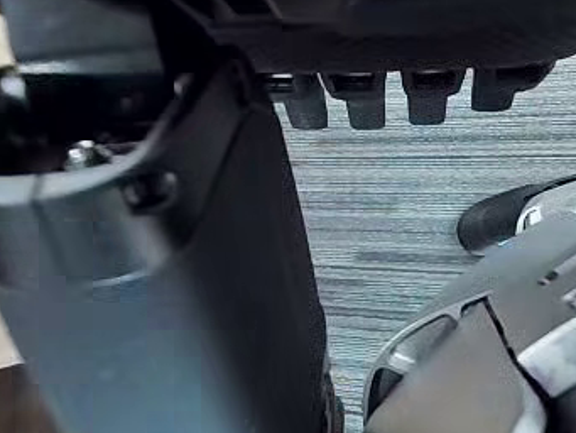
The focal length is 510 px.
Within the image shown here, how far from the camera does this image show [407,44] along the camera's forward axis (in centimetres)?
6.2

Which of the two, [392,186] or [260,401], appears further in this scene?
[392,186]

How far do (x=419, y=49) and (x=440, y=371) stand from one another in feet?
0.188

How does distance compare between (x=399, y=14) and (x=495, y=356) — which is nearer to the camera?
(x=399, y=14)

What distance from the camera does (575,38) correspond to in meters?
0.061

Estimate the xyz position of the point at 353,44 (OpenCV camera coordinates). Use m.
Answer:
(0.008, -0.022, 0.063)

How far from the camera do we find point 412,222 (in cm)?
60.3

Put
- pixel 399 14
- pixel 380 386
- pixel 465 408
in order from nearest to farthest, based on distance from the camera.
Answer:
pixel 399 14
pixel 465 408
pixel 380 386

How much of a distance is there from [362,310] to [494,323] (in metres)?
0.548

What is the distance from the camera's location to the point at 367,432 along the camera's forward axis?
0.096 metres

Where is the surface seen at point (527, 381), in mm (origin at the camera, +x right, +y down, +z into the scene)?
(37, 25, 74)

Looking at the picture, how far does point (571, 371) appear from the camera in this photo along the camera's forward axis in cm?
7.2

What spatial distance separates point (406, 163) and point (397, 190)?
0.035 meters

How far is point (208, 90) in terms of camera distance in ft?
0.188

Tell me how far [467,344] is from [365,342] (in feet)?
1.818

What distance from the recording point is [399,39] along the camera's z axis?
0.061 m

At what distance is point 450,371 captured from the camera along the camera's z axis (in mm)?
88

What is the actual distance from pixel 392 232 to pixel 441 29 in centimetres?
56.8

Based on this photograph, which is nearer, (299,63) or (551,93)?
(299,63)

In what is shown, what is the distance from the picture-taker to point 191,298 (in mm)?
55

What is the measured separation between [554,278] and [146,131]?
0.073 metres

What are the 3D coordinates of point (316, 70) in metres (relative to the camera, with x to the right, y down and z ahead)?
(0.004, -0.021, 0.072)

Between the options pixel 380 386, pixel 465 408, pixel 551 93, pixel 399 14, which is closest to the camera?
pixel 399 14
